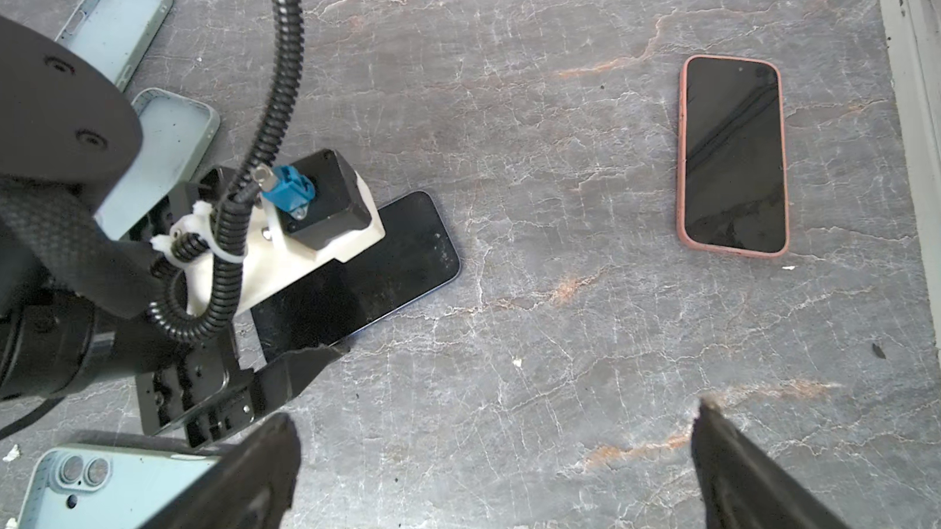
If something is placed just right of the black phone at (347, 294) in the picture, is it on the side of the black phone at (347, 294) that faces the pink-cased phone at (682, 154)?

yes

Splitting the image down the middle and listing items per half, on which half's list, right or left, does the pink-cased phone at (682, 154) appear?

right

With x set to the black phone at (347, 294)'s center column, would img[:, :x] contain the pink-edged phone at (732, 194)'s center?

no

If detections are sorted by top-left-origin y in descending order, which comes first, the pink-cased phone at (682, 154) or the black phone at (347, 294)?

the black phone

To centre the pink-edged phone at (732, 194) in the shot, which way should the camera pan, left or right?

right

